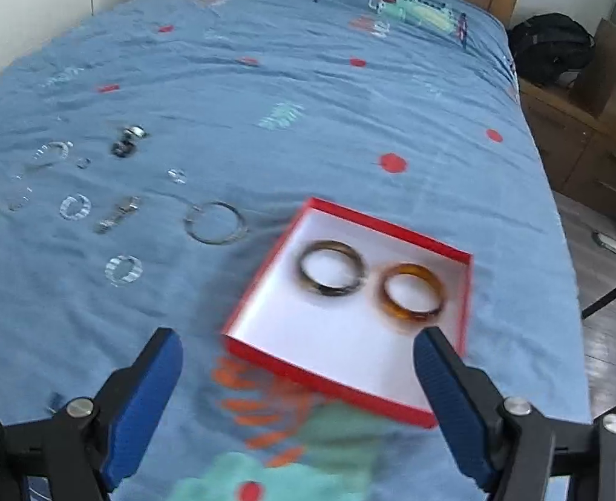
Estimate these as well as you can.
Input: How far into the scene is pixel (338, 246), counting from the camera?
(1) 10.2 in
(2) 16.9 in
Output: 2
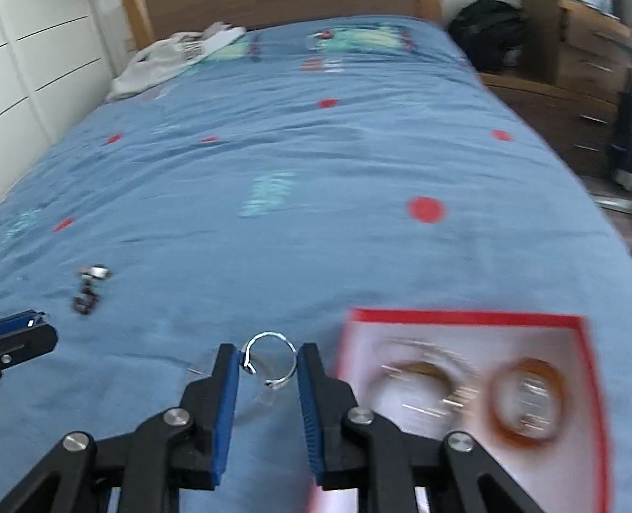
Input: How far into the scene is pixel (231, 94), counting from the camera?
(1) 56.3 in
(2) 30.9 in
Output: 2
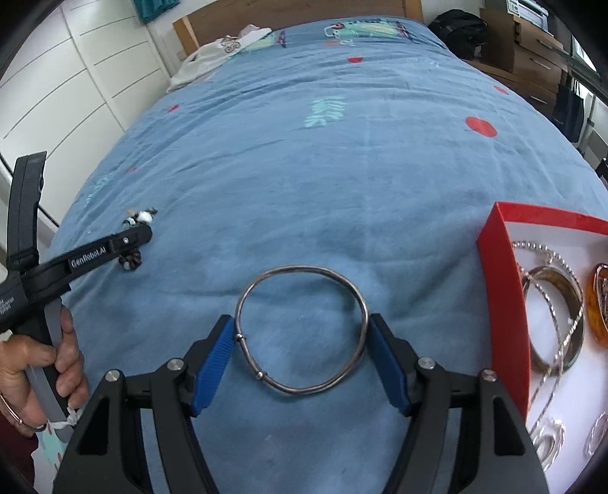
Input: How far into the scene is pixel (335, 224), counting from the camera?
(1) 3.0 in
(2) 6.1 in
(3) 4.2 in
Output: 2
